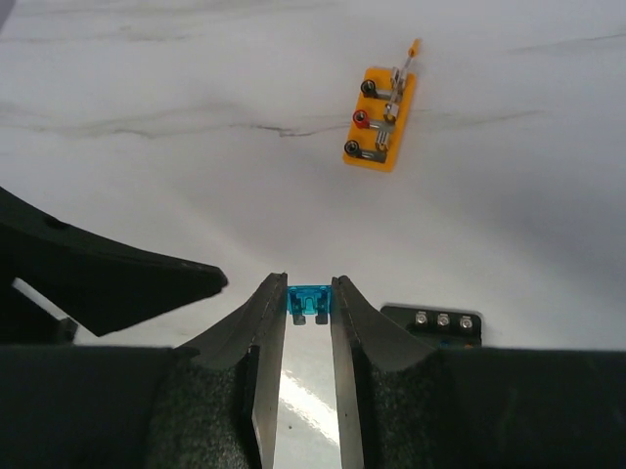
Operator: what is distance of the orange terminal block @ (381, 117) to the camera
Use inches. Digits only.
Robot: 11.5
Operator: Of the two, the small blue fuse @ (309, 300) and pixel (204, 114), which is closest to the camera?
Robot: small blue fuse @ (309, 300)
Operator: Is it pixel (232, 130) or pixel (335, 288) that's closer to the camera?
Robot: pixel (335, 288)
